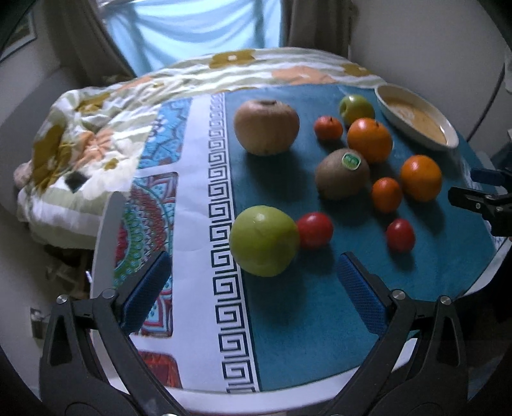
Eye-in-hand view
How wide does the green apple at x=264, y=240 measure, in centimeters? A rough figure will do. 5
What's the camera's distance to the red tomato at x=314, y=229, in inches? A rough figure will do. 6
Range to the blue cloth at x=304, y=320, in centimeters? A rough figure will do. 13
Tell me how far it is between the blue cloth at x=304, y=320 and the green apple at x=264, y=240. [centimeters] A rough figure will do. 8
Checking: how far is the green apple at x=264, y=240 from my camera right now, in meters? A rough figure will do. 0.12
